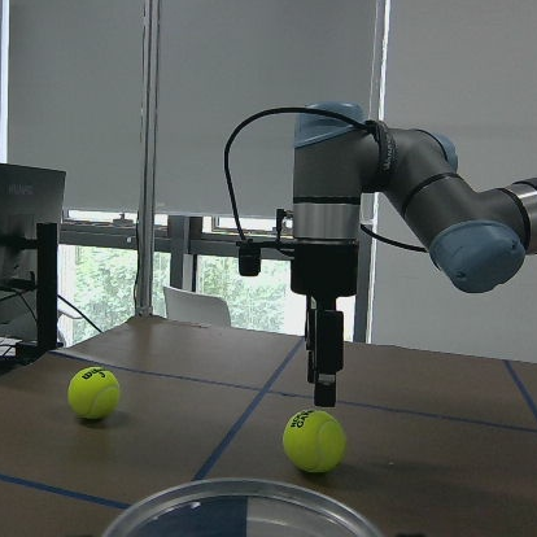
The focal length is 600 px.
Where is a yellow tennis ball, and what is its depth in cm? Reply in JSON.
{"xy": [314, 433], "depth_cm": 65.1}
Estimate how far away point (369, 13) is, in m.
2.319
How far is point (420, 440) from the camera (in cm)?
78.0
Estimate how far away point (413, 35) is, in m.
2.237
